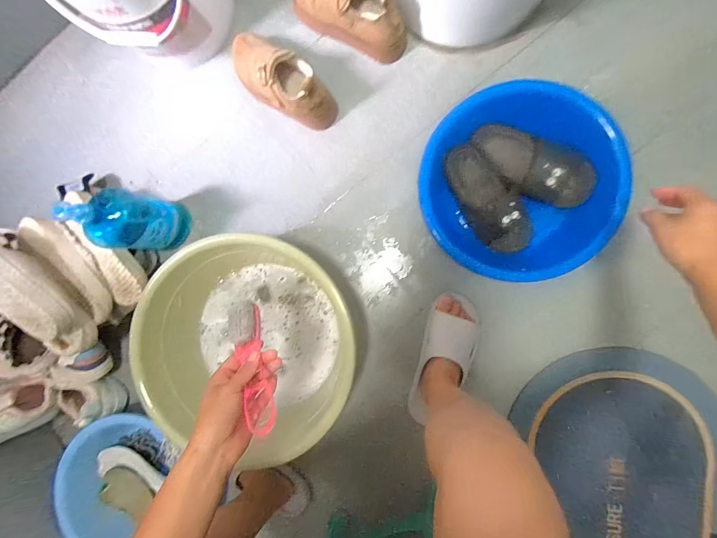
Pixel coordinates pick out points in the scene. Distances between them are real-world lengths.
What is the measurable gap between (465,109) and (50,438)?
110.4 cm

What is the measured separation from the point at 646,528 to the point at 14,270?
124.2 cm

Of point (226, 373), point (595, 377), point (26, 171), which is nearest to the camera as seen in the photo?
point (226, 373)

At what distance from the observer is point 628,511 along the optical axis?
0.650 m

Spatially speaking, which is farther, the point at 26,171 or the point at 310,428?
the point at 26,171

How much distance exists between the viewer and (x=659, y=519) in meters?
0.639

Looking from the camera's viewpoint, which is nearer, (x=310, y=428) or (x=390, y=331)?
(x=310, y=428)

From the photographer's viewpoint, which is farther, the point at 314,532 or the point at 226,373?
the point at 314,532

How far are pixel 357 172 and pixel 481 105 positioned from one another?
26.9 centimetres

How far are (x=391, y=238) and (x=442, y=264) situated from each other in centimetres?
12.0

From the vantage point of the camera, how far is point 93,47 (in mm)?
742

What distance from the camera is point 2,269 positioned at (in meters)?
0.546

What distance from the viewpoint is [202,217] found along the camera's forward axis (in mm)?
743

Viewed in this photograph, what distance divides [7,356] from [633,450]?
1.253 metres

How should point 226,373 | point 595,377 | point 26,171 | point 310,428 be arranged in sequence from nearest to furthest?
point 226,373 → point 310,428 → point 595,377 → point 26,171

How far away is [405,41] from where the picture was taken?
683mm

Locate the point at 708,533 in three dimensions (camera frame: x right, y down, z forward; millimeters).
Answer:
(646, 488, 617)

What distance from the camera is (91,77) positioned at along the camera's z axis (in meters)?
0.775

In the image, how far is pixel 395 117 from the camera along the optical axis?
2.315 ft

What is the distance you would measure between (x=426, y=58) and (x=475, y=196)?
30.6 cm

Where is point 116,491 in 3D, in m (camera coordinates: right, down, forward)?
(-0.549, 0.506, 0.759)

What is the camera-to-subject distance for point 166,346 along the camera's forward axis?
2.133ft

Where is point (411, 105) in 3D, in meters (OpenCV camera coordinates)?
(0.111, -0.343, 0.703)
